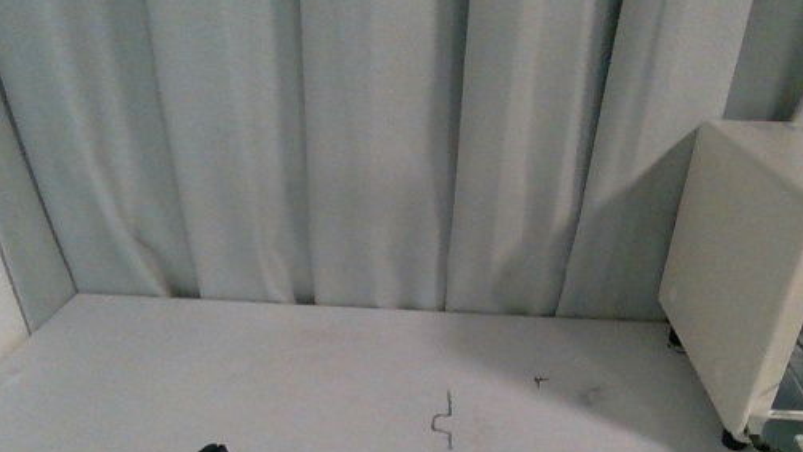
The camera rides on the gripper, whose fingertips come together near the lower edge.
Is the boxy cream oven less than 70 centimetres from where the fingers end?
Yes
